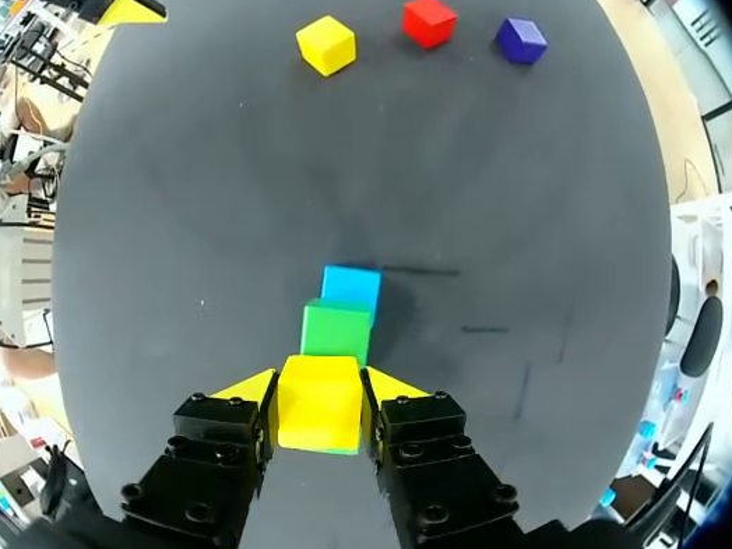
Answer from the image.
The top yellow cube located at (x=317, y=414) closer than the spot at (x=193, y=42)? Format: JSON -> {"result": true}
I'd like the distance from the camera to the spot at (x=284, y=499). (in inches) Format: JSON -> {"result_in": 7.5}
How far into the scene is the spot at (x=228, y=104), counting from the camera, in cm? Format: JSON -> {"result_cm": 18.0}
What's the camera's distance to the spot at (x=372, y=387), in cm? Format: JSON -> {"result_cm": 9.1}
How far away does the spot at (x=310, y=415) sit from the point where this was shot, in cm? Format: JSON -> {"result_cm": 9.3}
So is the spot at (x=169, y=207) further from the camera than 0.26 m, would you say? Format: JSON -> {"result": false}
